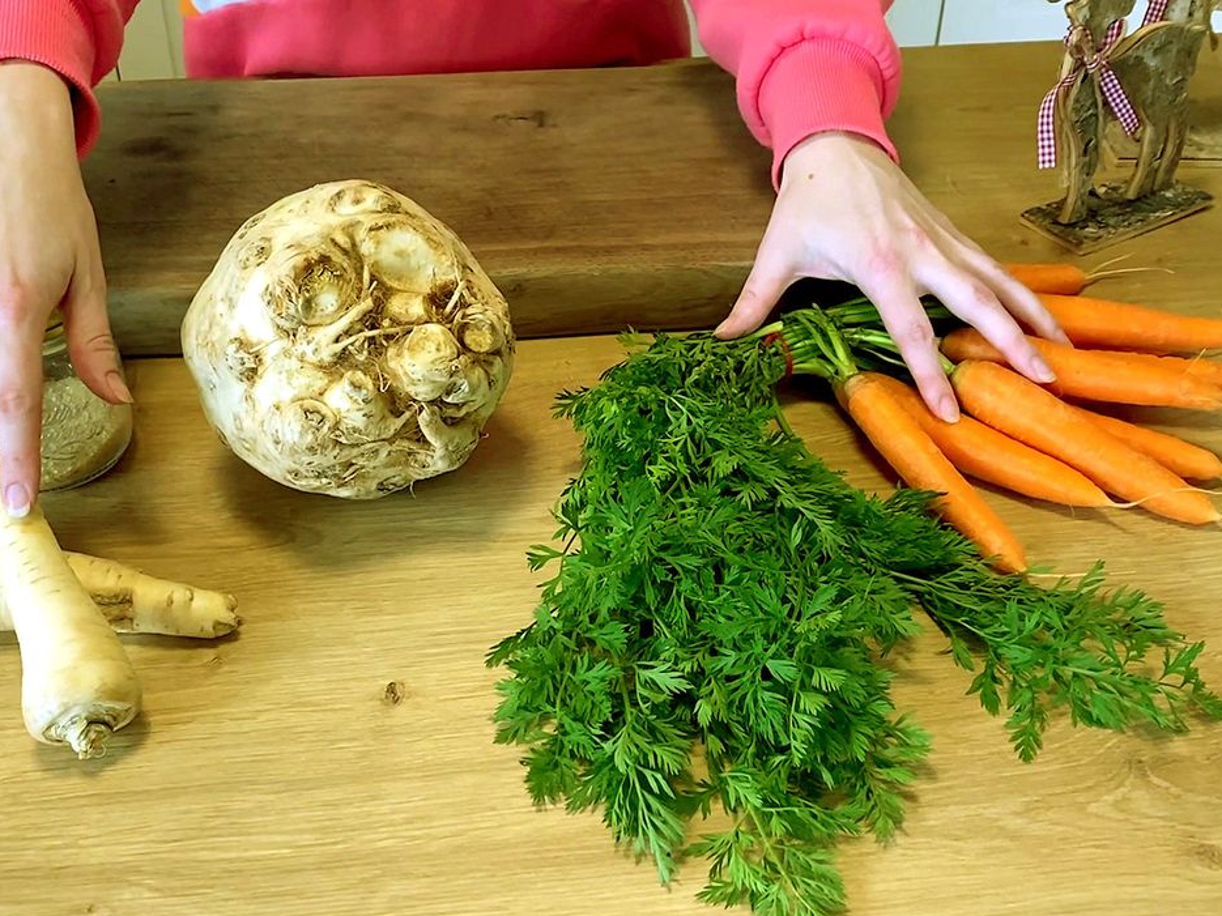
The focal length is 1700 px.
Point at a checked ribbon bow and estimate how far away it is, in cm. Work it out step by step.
Location: (1077, 71)
Edges: (1042, 167), (1154, 0)
Size in pixels = sqrt((1154 - 1042)^2 + (167 - 0)^2) = 201 px
Real size ≈ 10.2 cm
Depth = focal length * real size / size in pixels = 1700 * 10.2 / 201 = 86.3 cm
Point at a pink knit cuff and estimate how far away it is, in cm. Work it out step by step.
Location: (822, 96)
Edges: (759, 107), (882, 85)
Size in pixels = sqrt((882 - 759)^2 + (107 - 85)^2) = 125 px
Real size ≈ 6.2 cm
Depth = focal length * real size / size in pixels = 1700 * 6.2 / 125 = 84.3 cm
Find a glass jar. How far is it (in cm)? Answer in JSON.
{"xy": [63, 418], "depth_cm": 74.9}
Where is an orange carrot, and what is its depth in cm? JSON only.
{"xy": [1097, 374], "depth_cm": 77.7}
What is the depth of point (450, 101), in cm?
95.0
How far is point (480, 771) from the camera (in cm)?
65.3
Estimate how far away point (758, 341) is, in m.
0.791
